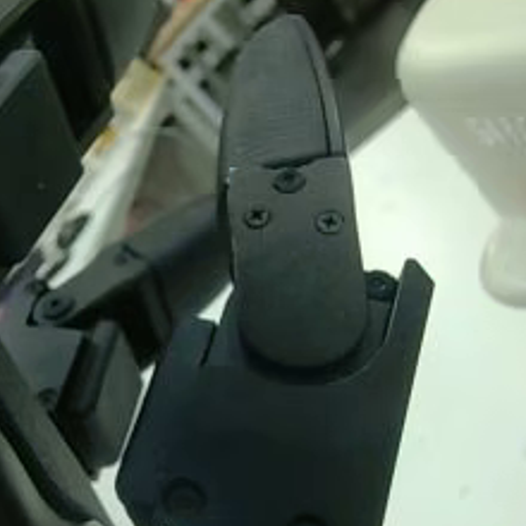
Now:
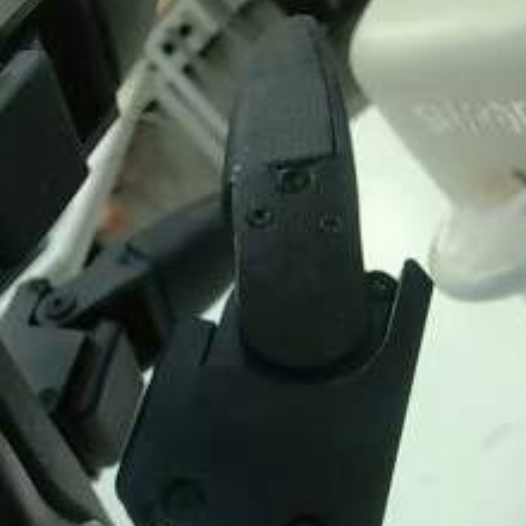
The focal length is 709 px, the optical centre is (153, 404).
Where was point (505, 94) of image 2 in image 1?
out of view
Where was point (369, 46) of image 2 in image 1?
[415, 60]
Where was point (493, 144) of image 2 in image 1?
out of view
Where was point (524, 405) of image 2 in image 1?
out of view
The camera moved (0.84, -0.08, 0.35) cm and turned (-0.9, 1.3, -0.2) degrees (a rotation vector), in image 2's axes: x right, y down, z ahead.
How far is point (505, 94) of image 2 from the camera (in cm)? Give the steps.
Match in image 1: out of view, so can't triangulate
Estimated depth ≈ 12.3 cm
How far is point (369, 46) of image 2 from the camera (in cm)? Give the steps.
Match in image 1: (415, 60)
Lens distortion: small
With the camera's turn undone = (415, 60) rotated by (0.9, -1.3, 0.2) degrees = (400, 50)
Parallax in x = 400 − 369 = 31 px
Pixels from centre = 400 − 153 = 247 px
Depth = (focal length × move right − pixels from centre × move ahead) / parallax = (709 × 0.84 − 247 × 0.35) / 31 = (595.56 − 86.45) / 31 = 509.11 / 31 = 16.4 cm
